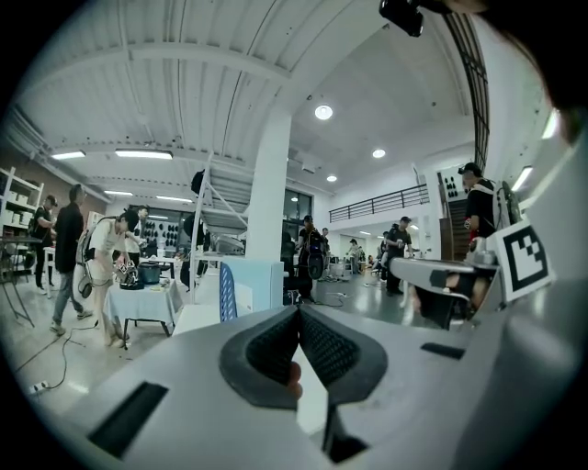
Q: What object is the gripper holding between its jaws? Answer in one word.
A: Nothing
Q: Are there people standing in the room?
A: Yes, several people are standing.
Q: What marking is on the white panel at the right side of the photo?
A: It has a black square marker with a blocky white pattern inside.
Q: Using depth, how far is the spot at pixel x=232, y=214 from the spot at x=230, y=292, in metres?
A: Approximately 1.01 meters.
